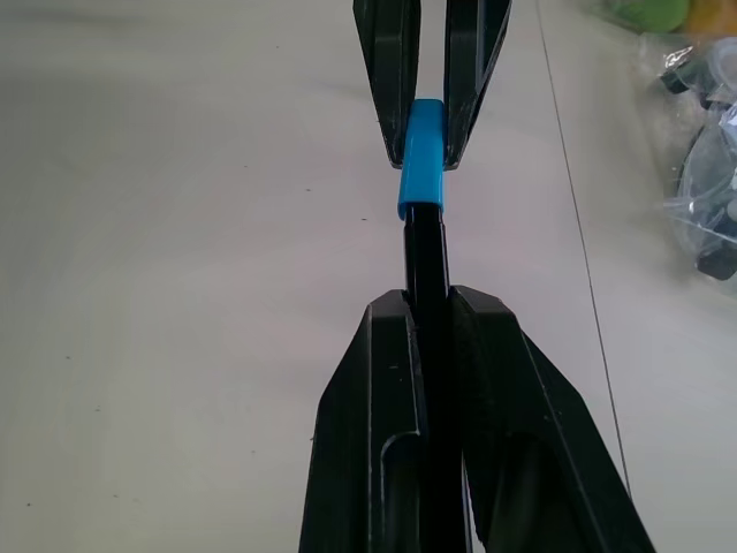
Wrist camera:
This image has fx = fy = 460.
the black marker at pixel [425, 248] depth from viewpoint	96 mm
distant one of the surface at [143, 523], the surface at [399, 302]	The surface at [143, 523]
which nearer the surface at [468, 505] vs the surface at [426, 187]	The surface at [468, 505]
d(the black marker at pixel [425, 248], the surface at [143, 523])	151 mm
depth reading for the surface at [377, 27]	109 mm
